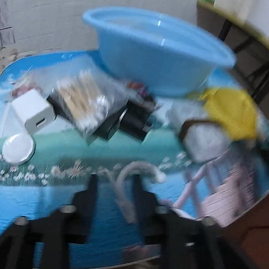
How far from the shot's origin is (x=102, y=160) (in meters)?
0.15

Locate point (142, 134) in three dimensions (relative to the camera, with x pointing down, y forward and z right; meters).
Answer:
(0.000, 0.162, 0.008)

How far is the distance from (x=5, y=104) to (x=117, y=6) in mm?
654

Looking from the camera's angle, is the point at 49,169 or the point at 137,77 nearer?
the point at 49,169

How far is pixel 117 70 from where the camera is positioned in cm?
21.5

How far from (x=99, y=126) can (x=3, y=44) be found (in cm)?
78.8

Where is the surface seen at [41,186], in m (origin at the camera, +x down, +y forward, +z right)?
(0.049, 0.122, -0.086)

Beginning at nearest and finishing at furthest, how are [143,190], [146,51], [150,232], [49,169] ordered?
[150,232]
[143,190]
[49,169]
[146,51]

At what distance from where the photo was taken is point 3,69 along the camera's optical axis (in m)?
0.56

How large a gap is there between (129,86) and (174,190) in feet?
0.43

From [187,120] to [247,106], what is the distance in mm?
108

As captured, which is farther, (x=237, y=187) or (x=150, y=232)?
(x=237, y=187)

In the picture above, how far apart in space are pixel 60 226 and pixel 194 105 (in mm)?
204

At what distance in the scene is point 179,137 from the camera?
179mm

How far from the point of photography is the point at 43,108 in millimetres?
144

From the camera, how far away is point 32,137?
14.9 cm

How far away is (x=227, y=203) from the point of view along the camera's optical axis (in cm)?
15.2

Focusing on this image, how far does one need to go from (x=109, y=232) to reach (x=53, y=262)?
84mm

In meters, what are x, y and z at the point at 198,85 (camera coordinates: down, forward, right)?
(-0.076, 0.222, 0.101)

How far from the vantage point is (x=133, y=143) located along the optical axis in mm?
173

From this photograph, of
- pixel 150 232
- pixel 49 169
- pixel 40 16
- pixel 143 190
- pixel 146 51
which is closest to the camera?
pixel 150 232

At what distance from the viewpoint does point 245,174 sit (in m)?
0.18

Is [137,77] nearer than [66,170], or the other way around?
[66,170]
